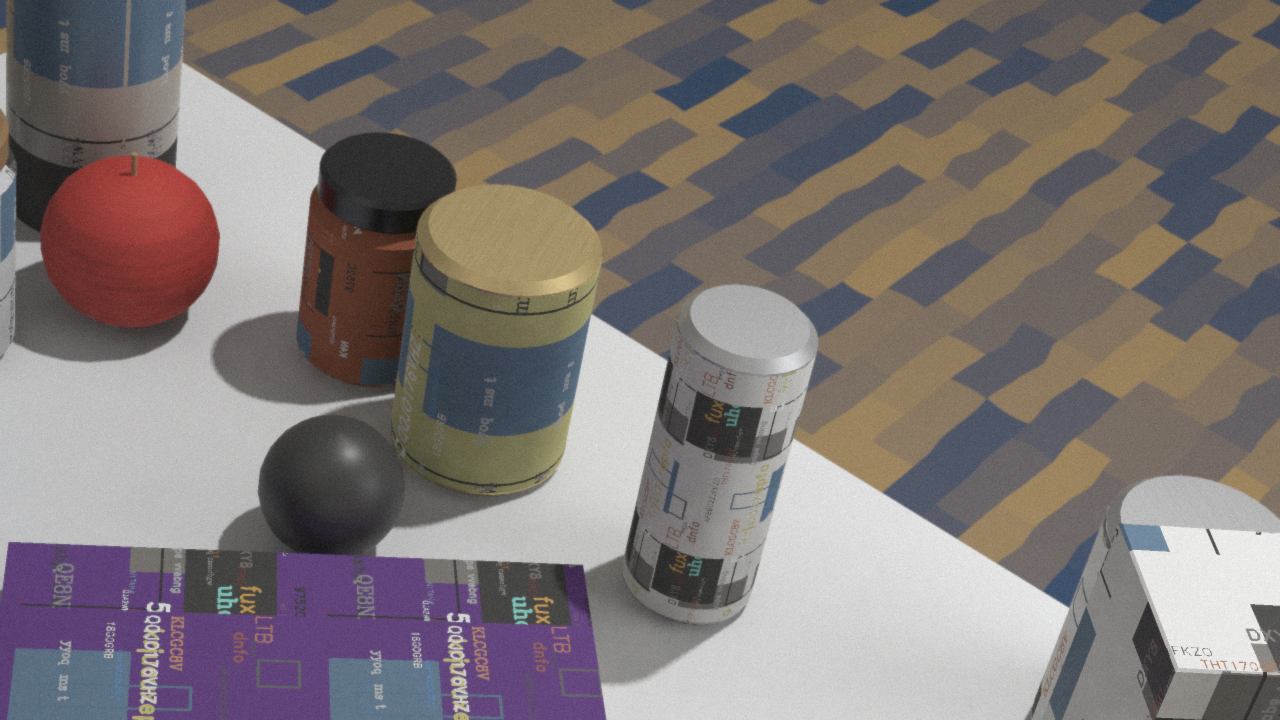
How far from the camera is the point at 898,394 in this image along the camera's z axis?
7.477ft

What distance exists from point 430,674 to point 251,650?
0.065m

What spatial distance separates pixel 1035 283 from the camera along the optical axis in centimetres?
247.5

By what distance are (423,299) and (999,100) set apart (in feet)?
6.386

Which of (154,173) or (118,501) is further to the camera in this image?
(154,173)

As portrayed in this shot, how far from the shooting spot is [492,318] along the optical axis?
2.965 feet

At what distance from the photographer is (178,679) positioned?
82.2 cm

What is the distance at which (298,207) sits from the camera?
1.104 meters

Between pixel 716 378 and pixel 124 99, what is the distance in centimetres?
32.4

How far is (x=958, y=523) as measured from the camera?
213.8 centimetres

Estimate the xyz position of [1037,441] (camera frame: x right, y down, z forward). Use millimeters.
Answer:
(384, 79, 2257)

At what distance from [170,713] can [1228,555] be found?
364mm

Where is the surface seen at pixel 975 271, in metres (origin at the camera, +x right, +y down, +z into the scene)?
(0.355, -0.094, 2.474)

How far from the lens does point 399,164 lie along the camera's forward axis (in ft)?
3.188

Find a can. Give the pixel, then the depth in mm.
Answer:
[718, 452], 866 mm

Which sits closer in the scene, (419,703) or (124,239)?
(419,703)

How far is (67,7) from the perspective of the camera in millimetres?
981
